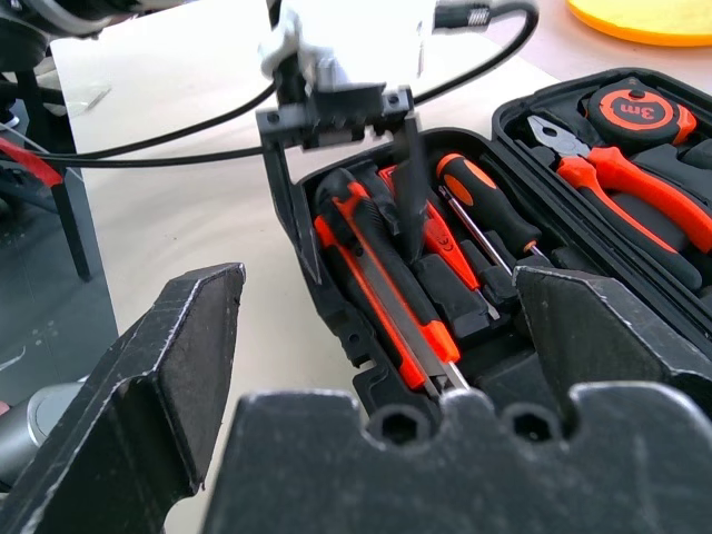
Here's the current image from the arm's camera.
Query: Compute the depth of the utility knife at (383,285) in camera coordinates. Give it in inches. No need to be exact.
Result: 9 inches
Query: What's the z-distance of the screwdriver at (490,217) from the camera, in inches? No need to be exact.
Result: 10 inches
Query: Please tell me the depth of the slim red tester at (439,239) as seen from the camera. Give it in inches. No need to be exact.
Result: 10 inches
Query: How much is the distance from the slim red tester at (439,239) to the point at (359,264), in inches? No need to be exact.
Result: 2 inches
